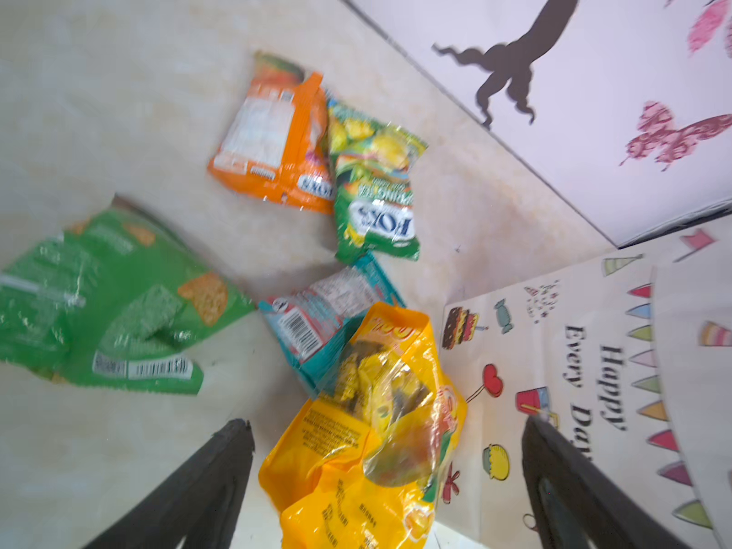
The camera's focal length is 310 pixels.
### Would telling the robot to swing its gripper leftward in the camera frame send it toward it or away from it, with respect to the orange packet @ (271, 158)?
toward it

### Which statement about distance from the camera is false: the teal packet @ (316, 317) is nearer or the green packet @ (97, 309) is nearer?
the teal packet is nearer

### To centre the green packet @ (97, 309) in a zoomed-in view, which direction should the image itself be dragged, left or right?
right

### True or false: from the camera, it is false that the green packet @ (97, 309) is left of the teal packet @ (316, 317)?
false

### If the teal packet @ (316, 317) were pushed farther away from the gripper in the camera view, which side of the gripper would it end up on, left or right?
left

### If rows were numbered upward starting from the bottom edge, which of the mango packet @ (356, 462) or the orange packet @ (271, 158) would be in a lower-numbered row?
the mango packet

